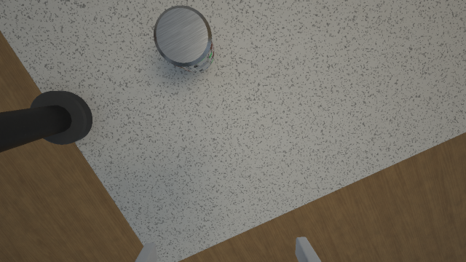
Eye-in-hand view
To center on the can, the arm must translate left.
Along the gripper's pointing direction, the can lies ahead of the fingertips by 14.3 centimeters.
The side of the gripper that pixel 333,146 is on is the right.
In the wrist camera view, aligning the jaws with pixel 231,97 takes a move of 1.2 centimeters to the right and 7.9 centimeters up.
The left/right gap between the gripper fingers and pixel 175,94 measures 8.6 centimeters to the left.
Measured from the camera, pixel 231,97 is 37.9 centimeters away.
In the wrist view, the vertical jog that puts the tool tip in line with the can is 15.3 centimeters up.
The distance from the camera to pixel 175,94 is 37.2 centimeters.
